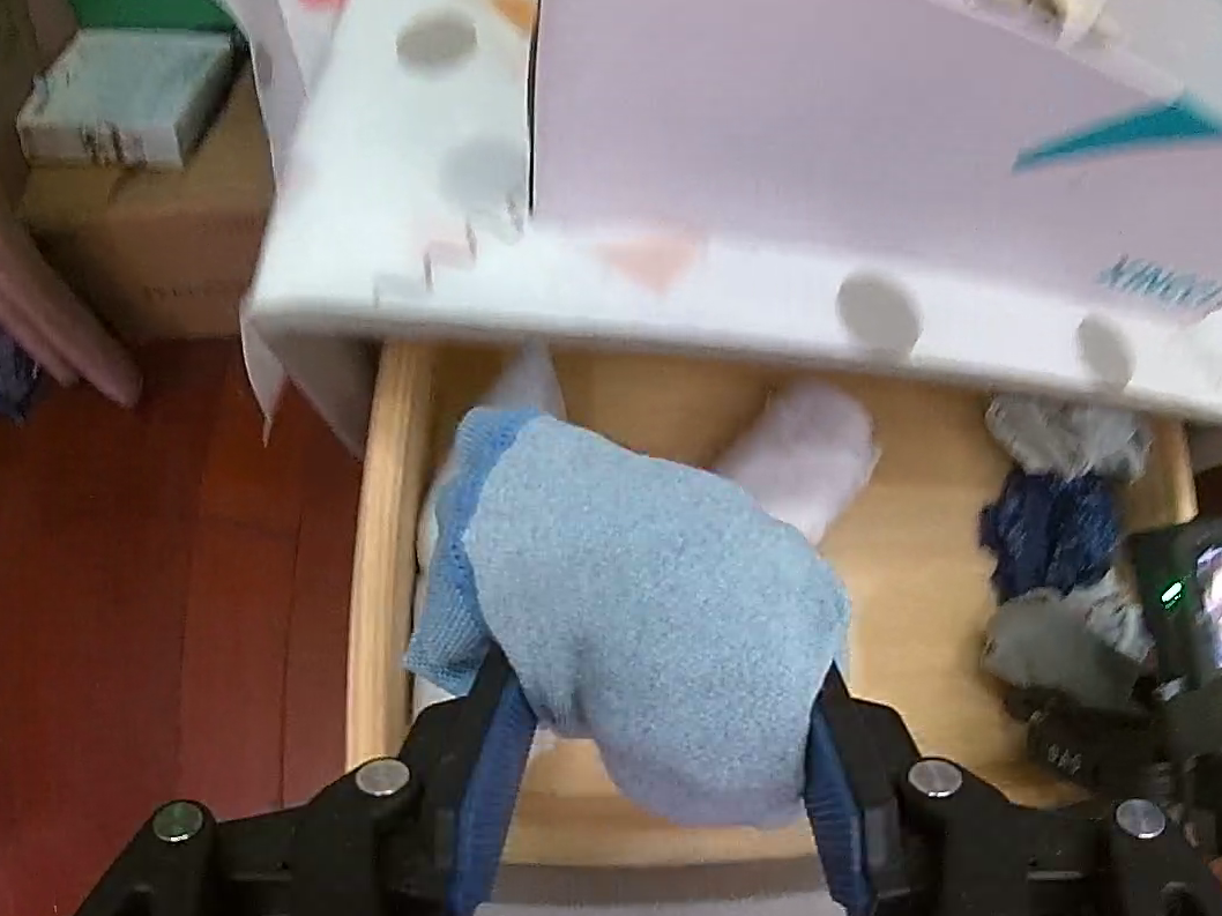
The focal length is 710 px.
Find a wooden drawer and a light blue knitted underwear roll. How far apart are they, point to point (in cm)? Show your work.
Wooden drawer: at (908, 558), depth ≈ 36.3 cm
Light blue knitted underwear roll: at (670, 625), depth ≈ 10.5 cm
Difference across the image ≈ 13.7 cm
Depth difference = 36.3 - 10.5 = 25.8 cm
Straight-line distance = sqrt(difference across the image^2 + depth difference^2) = sqrt(13.7^2 + 25.8^2) = 29.2 cm
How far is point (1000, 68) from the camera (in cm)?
14.5
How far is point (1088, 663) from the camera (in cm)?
30.0
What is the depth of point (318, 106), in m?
0.218
